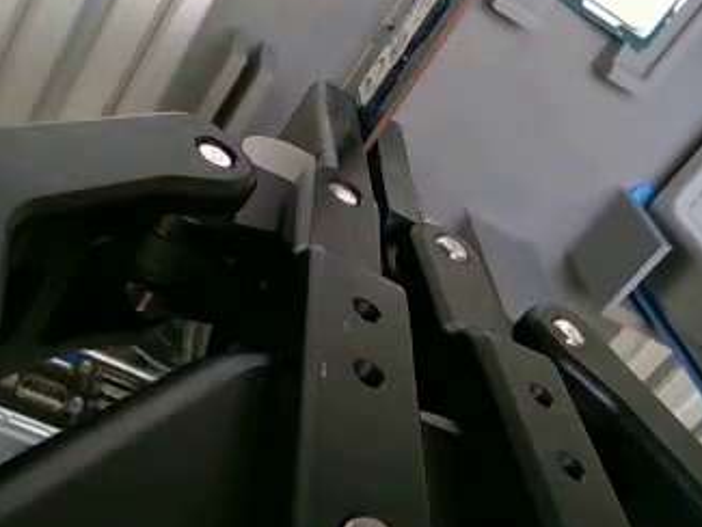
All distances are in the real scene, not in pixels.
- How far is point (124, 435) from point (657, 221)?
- Approximately 0.270 meters.
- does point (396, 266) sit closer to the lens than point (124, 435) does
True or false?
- False
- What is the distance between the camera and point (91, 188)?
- Maybe 0.088 meters.
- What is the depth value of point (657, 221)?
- The camera is 0.308 meters from point (657, 221).
